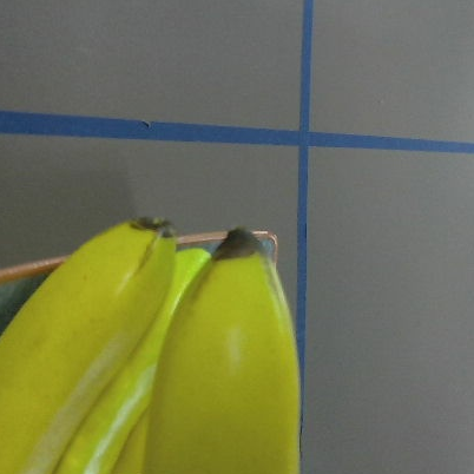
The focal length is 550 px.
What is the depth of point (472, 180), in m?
0.55
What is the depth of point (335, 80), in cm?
39.8
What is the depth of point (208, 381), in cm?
11.7
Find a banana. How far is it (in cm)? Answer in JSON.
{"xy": [4, 436], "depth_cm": 16.4}
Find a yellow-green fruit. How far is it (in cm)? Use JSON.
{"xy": [87, 462], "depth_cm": 18.6}
